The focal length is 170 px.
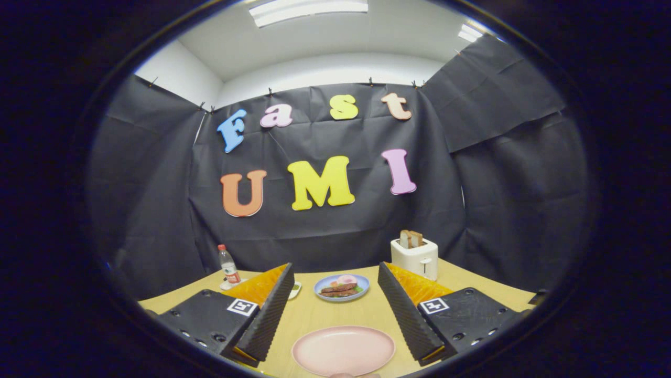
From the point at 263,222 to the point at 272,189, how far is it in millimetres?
217

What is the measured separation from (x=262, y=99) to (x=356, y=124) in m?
0.74

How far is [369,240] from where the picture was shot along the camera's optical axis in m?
0.85

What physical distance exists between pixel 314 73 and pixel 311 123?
674 mm

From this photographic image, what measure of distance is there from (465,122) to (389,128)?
1.642ft

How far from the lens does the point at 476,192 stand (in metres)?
0.74

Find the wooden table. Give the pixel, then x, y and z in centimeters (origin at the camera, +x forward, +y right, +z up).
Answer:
(314, 315), at (33.6, -7.0, -38.5)

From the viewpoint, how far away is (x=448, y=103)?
77.5 centimetres

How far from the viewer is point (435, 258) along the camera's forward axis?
42.1 centimetres

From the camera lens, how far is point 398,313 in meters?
0.08

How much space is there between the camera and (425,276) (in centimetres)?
40.7

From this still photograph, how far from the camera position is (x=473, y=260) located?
2.384ft

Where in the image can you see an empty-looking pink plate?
(343, 350)

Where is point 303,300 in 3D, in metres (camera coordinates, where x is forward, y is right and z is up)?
(0.424, -0.119, -0.397)

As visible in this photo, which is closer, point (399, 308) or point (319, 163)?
point (399, 308)

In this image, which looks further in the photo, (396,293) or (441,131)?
(441,131)

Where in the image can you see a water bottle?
[227,266]

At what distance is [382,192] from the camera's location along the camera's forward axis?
0.89 m

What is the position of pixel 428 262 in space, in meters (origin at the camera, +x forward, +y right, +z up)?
(0.403, 0.256, -0.233)

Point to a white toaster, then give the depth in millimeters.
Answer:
[415,258], 429 millimeters
